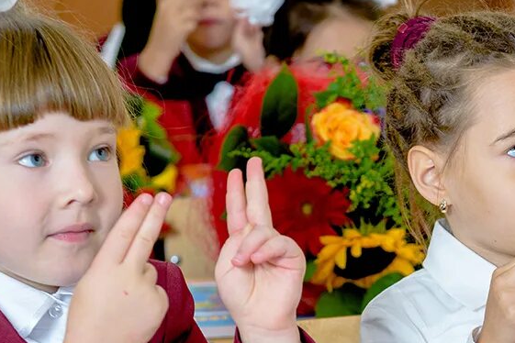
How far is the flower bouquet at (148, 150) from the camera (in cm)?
260.5
